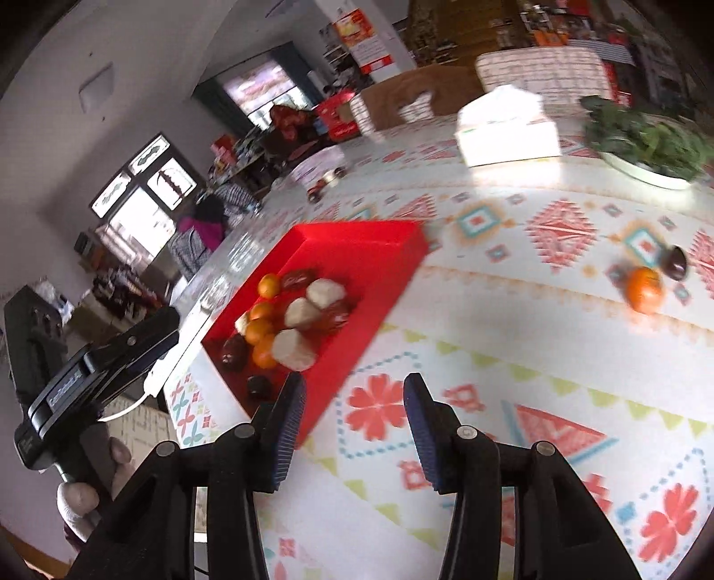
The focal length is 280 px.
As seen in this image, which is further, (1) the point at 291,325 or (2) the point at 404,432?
(1) the point at 291,325

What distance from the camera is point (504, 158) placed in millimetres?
286

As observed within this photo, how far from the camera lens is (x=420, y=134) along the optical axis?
507 millimetres

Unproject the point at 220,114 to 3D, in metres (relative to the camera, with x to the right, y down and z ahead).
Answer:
(-2.741, -4.001, 4.121)

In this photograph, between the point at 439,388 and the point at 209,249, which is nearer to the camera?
the point at 439,388

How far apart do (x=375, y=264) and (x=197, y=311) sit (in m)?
0.369

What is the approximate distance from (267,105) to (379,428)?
264.51 inches

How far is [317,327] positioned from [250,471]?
0.205 m

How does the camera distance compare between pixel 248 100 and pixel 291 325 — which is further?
pixel 248 100

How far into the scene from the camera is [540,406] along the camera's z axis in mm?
133

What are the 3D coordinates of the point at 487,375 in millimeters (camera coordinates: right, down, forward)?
(91, 46, 165)

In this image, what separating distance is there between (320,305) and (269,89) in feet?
22.380

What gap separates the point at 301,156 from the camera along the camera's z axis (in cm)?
302.2

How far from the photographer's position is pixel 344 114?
7.387 feet

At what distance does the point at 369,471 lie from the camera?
0.167 meters

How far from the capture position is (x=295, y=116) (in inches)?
114.56

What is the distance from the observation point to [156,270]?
3999 millimetres

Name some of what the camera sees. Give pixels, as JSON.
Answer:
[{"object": "lone orange", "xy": [643, 290]}]
